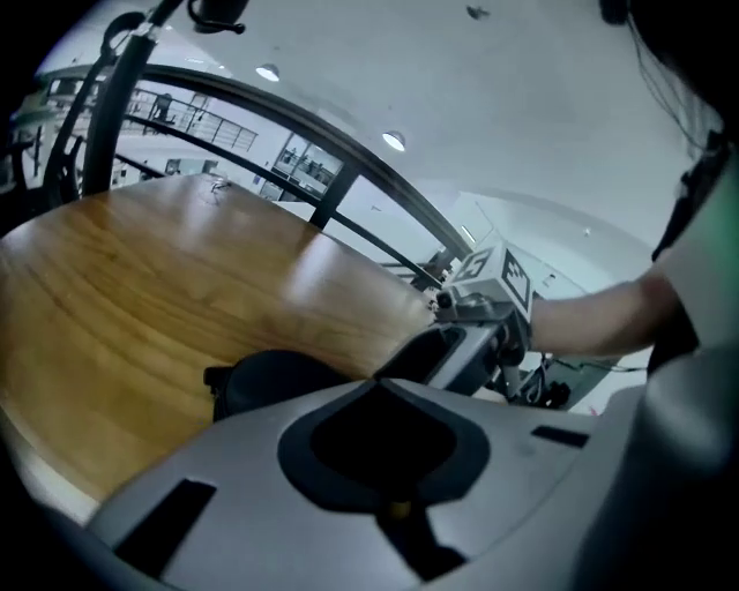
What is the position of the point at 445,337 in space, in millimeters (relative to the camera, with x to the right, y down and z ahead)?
(79, 47, 177)

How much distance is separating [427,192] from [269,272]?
4.792 meters

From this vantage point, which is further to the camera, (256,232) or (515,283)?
(256,232)

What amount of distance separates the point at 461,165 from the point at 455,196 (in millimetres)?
636

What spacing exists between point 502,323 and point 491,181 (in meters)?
3.007

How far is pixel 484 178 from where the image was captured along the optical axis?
84.11 inches

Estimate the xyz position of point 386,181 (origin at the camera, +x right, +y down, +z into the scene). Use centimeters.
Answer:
(4.7, -36.7, 51.0)

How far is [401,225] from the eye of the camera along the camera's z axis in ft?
7.127

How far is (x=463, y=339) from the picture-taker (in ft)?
0.442

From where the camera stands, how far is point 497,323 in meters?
0.125

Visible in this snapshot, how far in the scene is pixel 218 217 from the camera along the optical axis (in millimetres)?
226

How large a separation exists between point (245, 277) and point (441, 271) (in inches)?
103.94

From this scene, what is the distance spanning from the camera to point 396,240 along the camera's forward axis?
7.428ft

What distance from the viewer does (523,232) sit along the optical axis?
10.280 ft

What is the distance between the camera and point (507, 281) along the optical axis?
0.134 metres

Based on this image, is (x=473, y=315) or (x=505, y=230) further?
(x=505, y=230)

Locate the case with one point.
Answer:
(270, 380)

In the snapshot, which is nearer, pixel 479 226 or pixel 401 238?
pixel 401 238
